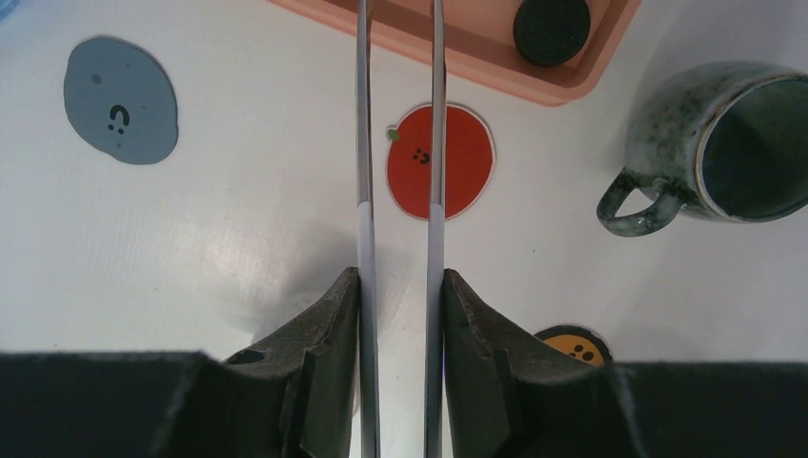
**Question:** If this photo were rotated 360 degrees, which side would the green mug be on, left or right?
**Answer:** right

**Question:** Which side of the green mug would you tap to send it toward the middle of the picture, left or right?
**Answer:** right

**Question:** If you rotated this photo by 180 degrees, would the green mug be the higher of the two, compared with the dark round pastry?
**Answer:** yes

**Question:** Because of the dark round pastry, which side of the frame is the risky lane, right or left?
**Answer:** right

